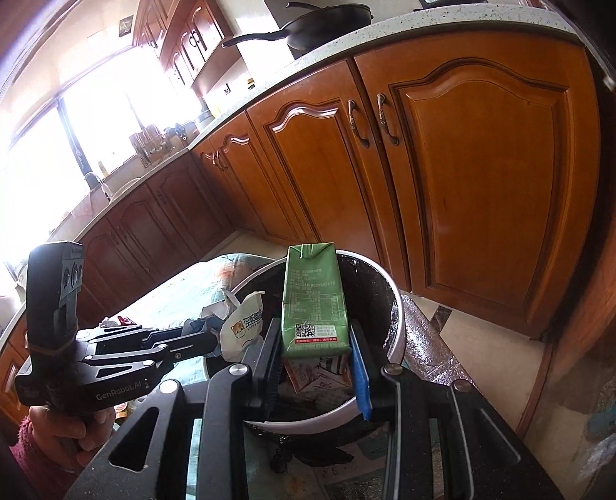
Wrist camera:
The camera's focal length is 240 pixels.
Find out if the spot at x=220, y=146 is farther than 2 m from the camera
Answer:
No
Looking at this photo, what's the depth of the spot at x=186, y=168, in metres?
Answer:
1.318
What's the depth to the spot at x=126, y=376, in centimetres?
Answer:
9.0
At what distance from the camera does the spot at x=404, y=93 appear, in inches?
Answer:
13.2
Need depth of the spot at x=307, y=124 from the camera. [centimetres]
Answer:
55.2
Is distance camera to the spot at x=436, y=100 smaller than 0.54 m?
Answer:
Yes
